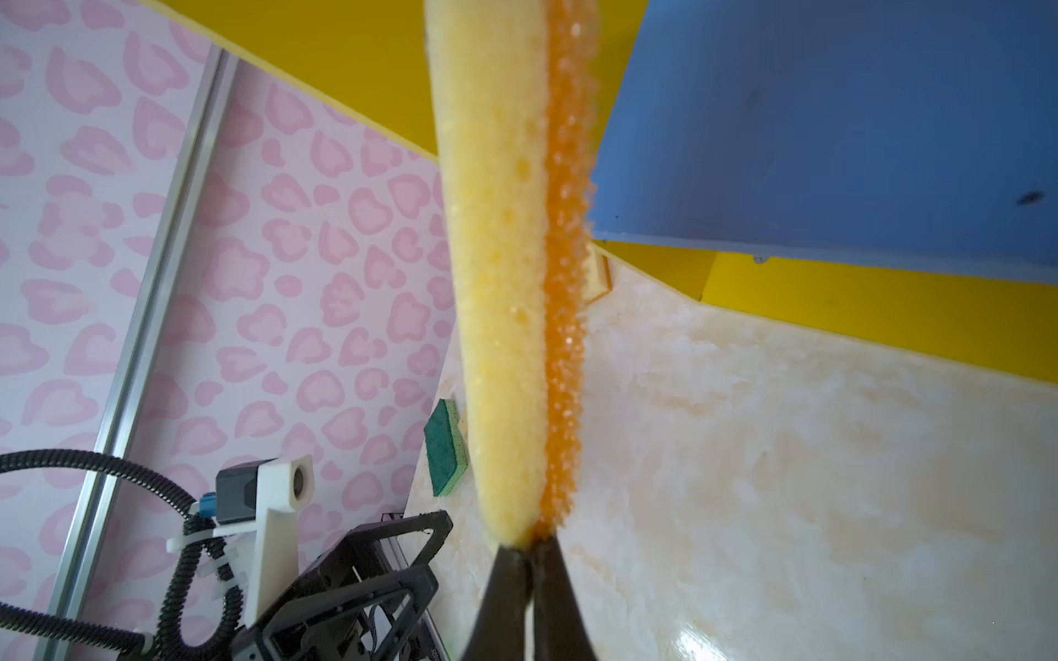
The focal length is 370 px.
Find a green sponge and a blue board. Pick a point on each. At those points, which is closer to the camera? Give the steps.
Green sponge: at (446, 448), depth ≈ 52.5 cm
Blue board: at (846, 131), depth ≈ 10.5 cm
Comparison: 10.5 < 52.5
Answer: blue board
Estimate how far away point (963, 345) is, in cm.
16.7
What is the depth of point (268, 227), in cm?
56.5
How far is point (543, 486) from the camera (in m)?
0.080
